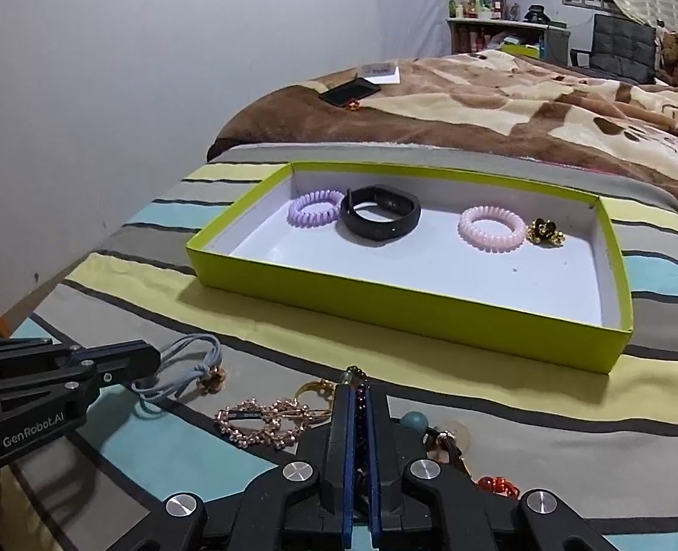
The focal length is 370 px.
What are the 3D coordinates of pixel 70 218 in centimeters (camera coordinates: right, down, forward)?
(-109.7, -25.3, 123.3)

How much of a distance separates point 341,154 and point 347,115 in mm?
397

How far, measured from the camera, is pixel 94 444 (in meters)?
0.165

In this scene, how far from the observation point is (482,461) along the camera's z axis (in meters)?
0.137

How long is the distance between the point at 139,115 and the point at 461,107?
121.7 centimetres

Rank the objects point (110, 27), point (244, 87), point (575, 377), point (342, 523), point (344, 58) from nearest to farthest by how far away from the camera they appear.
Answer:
point (342, 523), point (575, 377), point (110, 27), point (244, 87), point (344, 58)

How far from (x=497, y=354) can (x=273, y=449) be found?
0.122 meters

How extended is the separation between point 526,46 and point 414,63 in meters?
1.412

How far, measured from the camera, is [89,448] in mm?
163

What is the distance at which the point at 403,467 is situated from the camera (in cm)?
7.8

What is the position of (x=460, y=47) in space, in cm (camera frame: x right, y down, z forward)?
(82.8, -162.0, 218.3)

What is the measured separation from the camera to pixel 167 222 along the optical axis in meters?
0.363

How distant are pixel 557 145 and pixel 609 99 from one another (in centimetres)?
51.7

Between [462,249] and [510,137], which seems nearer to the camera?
[462,249]

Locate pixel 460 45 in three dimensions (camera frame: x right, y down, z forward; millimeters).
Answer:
(823, -1638, 2177)

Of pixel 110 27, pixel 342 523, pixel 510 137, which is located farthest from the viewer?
pixel 110 27

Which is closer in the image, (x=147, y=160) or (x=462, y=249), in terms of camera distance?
(x=462, y=249)

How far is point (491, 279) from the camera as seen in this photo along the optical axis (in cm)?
22.4

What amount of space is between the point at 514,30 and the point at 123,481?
2750 millimetres

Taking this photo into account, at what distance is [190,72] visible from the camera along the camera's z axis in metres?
1.311

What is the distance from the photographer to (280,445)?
0.159 metres

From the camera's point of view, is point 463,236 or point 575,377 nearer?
point 575,377

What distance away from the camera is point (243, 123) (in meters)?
0.843
